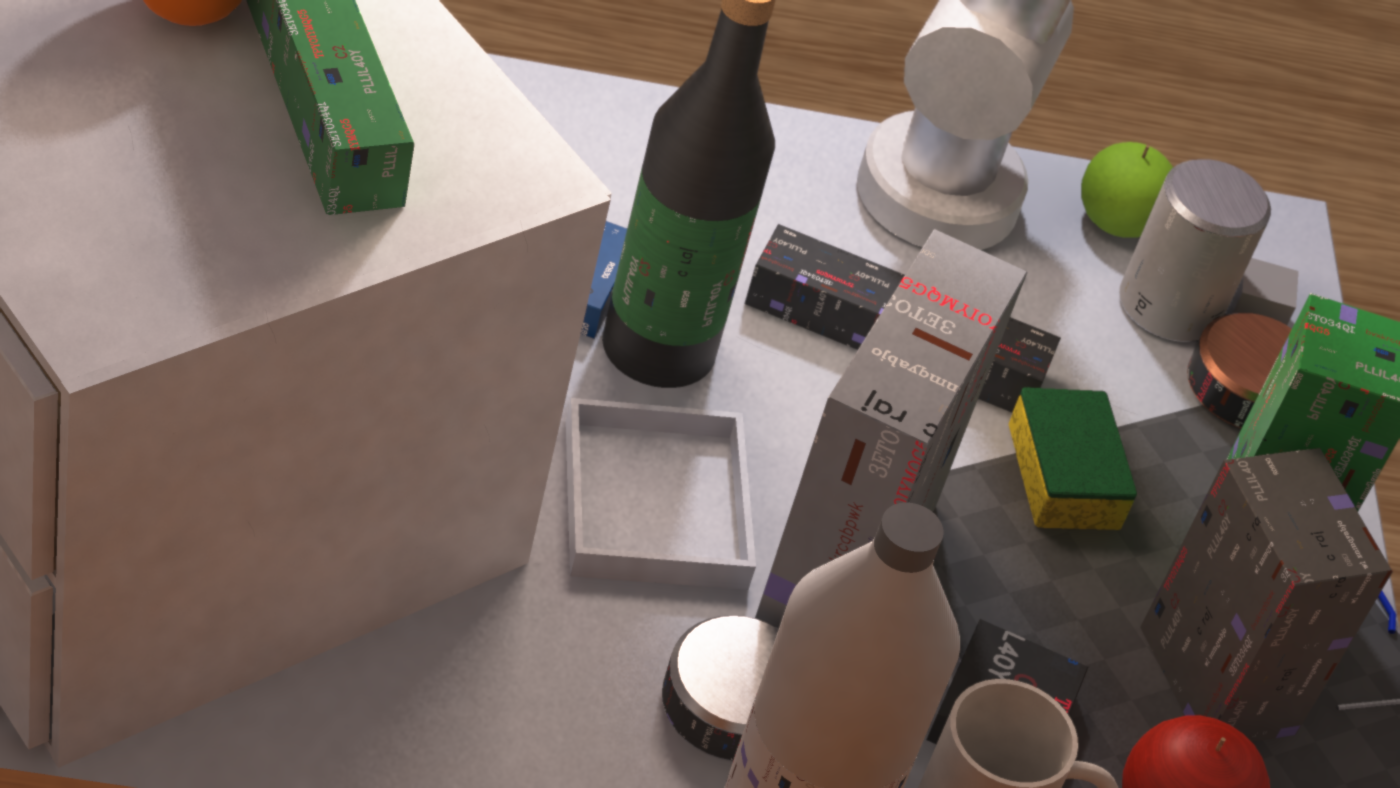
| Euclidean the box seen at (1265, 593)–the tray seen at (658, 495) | 0.38 m |
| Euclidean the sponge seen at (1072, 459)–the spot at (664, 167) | 0.33 m |
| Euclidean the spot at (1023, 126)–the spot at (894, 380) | 1.96 m |
